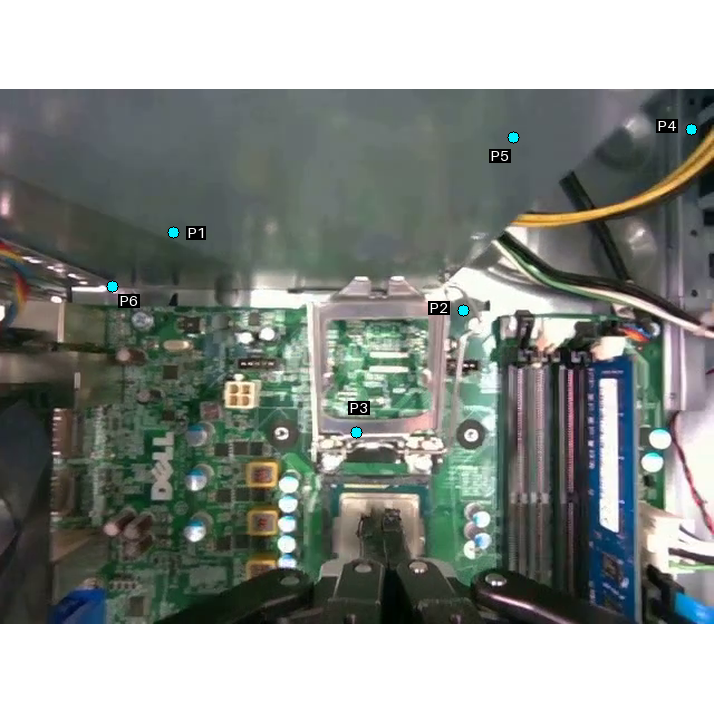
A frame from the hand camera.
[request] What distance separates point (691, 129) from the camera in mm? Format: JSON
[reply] {"value_mm": 191}
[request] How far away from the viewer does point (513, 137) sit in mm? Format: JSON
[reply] {"value_mm": 65}
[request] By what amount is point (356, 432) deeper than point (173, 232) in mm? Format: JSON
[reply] {"value_mm": 60}
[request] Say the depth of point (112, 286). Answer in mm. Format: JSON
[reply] {"value_mm": 180}
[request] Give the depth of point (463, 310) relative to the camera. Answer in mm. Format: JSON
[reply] {"value_mm": 181}
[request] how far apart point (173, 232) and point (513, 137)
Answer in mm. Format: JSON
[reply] {"value_mm": 83}
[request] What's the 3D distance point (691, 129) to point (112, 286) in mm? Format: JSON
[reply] {"value_mm": 257}
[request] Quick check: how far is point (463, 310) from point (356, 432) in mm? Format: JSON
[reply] {"value_mm": 66}
